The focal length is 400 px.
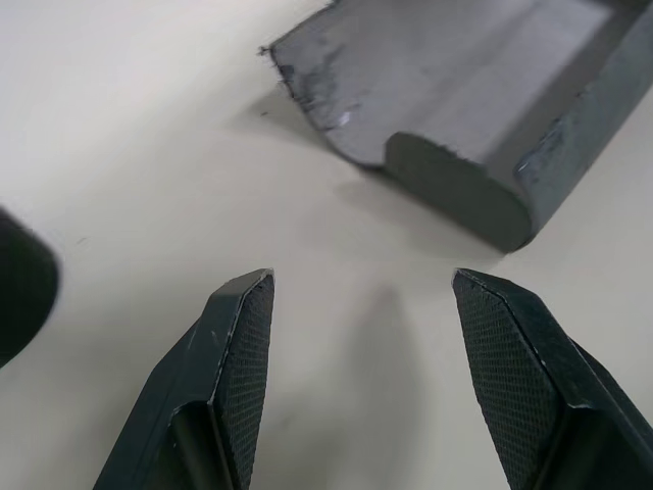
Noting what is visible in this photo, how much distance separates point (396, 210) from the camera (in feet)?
0.501

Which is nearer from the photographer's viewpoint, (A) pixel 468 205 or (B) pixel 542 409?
(B) pixel 542 409

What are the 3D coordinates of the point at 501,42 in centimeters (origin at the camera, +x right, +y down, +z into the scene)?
(8.6, -10.1, 19.7)

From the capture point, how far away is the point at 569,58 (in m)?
0.185

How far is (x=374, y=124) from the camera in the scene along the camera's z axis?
0.582ft

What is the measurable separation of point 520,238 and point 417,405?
62mm

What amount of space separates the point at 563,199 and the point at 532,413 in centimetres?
9.5

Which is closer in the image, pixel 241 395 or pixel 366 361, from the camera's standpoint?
pixel 241 395

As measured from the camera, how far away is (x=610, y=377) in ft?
0.204

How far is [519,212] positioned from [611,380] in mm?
68

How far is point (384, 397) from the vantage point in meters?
0.116

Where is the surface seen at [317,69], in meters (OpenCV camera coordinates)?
(-0.004, -0.078, 0.177)

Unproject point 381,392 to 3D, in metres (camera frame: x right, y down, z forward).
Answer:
(0.016, 0.043, 0.117)

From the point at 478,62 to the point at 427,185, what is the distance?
8.8cm

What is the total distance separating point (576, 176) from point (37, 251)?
0.196 meters

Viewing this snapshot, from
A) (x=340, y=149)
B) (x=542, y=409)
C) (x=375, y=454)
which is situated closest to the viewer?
(x=542, y=409)

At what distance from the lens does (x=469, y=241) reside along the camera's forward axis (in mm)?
142

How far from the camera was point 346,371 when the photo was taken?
12.1 centimetres

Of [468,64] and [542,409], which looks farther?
[468,64]

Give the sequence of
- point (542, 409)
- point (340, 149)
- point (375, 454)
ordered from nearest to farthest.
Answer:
point (542, 409) → point (375, 454) → point (340, 149)

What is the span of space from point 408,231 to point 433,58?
101mm

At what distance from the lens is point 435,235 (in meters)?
0.145

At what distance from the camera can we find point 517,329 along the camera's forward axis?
0.069m
